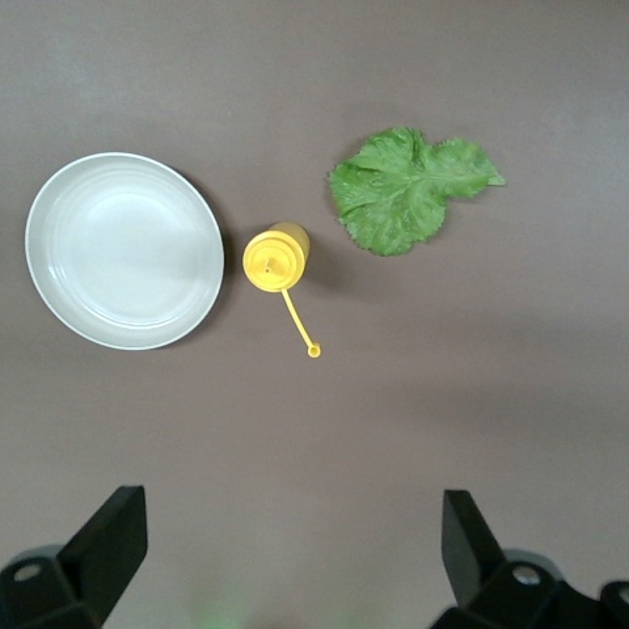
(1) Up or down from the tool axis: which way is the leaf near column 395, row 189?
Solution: Go up.
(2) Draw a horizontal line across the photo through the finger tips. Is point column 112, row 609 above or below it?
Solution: Point column 112, row 609 appears below the finger tips in the photo.
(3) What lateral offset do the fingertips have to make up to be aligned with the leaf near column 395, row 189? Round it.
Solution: Maybe 8 cm to the right.
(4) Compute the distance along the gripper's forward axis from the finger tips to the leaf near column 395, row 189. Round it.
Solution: About 36 cm along the axis.
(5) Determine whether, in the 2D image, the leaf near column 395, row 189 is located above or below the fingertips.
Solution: In the 2D image, the leaf near column 395, row 189 is above the fingertips.
